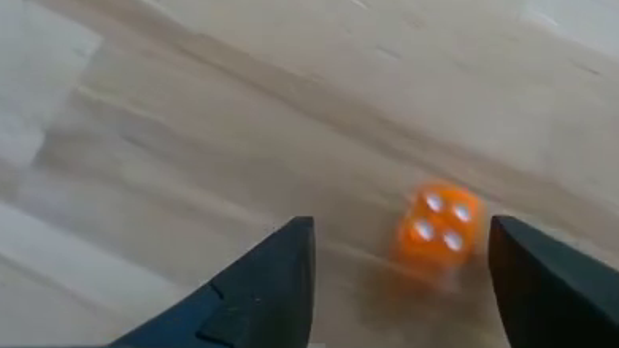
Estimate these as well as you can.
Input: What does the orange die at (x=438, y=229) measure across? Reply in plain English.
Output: The orange die at (x=438, y=229): about 0.7 inches.
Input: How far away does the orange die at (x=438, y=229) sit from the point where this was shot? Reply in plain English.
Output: It's 4.4 inches away.
